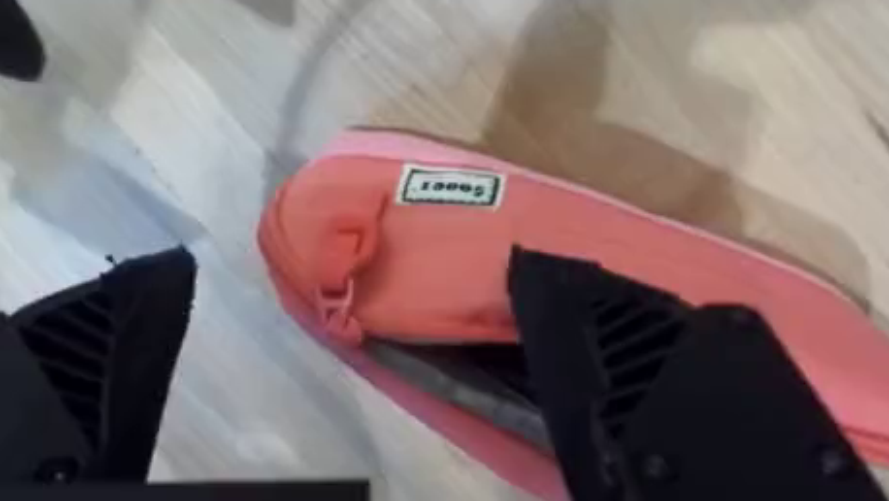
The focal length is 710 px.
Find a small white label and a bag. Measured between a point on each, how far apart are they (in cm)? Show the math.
Small white label: at (429, 187), depth ≈ 24.8 cm
Bag: at (396, 222), depth ≈ 23.5 cm
Offset in the image plane ≈ 1.7 cm
Depth offset = 24.8 - 23.5 = 1.3 cm
Straight-line distance = sqrt(offset in the image plane^2 + depth offset^2) = sqrt(1.7^2 + 1.3^2) = 2.1 cm
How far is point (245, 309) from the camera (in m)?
0.332
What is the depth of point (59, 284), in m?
0.353
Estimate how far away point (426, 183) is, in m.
0.249
